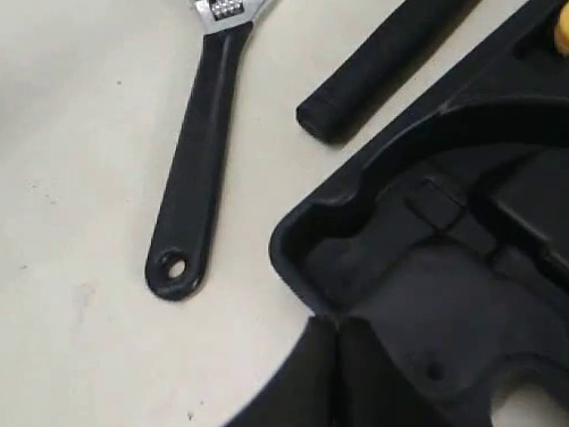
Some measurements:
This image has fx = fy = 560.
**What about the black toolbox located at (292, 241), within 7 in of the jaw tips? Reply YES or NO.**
YES

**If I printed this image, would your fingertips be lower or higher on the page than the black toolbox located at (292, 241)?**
lower

